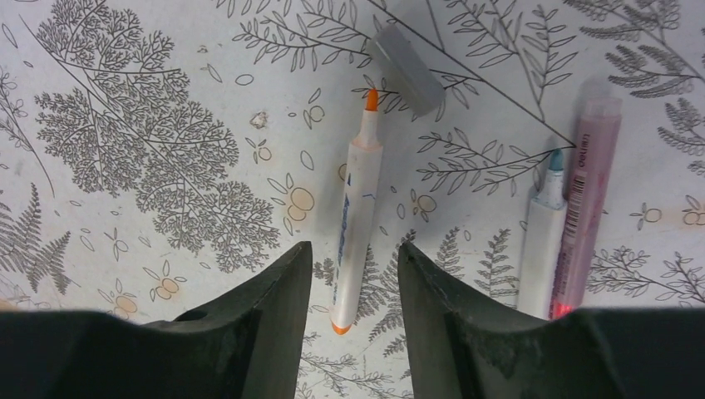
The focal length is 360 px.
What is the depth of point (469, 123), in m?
0.13
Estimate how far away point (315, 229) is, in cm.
16.0
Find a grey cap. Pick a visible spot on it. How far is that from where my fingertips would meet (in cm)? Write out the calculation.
Where the fingertips would meet: pixel (353, 247), depth ≈ 14.9 cm
Grey cap: pixel (406, 70), depth ≈ 12.2 cm
Forward = object depth − fingertip depth = 12.2 − 14.9 = -2.7 cm
Right of the fingertips ≈ 1.8 cm
Down from the fingertips ≈ -6.4 cm
Total distance = √(forward² + right² + down²) = √((-2.7)² + 1.8² + (-6.4)²) = 7.2 cm
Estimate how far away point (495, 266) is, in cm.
15.3
